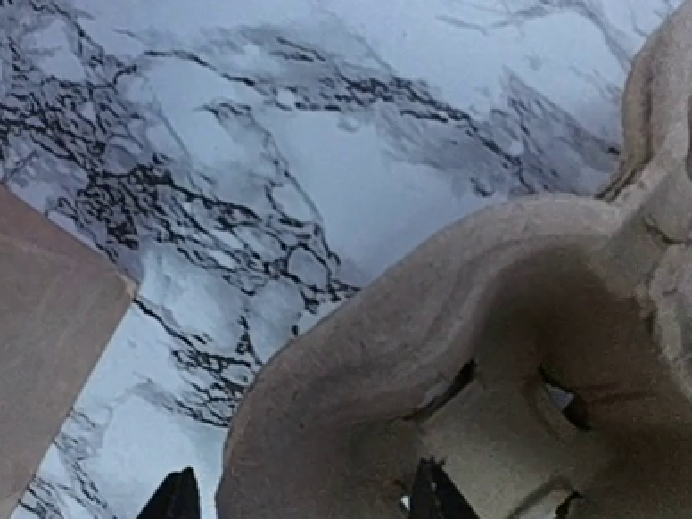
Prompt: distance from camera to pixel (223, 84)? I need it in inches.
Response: Somewhere near 6.7 inches.

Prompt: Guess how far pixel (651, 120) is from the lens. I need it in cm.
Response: About 11.2 centimeters.

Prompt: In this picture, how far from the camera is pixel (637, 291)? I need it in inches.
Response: It's roughly 4.3 inches from the lens.

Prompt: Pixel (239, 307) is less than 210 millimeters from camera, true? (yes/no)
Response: yes

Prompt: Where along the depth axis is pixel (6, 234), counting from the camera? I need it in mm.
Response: Looks like 102 millimeters.

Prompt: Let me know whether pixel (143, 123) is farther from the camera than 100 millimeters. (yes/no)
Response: yes

